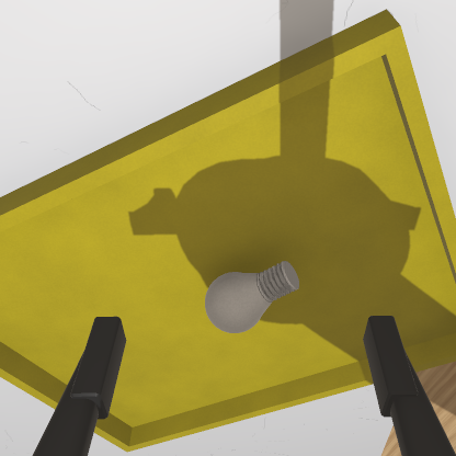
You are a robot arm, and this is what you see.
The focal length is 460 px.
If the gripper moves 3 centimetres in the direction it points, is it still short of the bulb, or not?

Yes

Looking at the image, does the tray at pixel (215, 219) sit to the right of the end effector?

No

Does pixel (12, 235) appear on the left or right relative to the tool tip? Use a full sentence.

Pixel (12, 235) lies to the gripper's left.

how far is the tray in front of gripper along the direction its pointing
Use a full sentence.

Only counting the approach direction, the tray is forward of the fingertip plane by 7.2 centimetres.

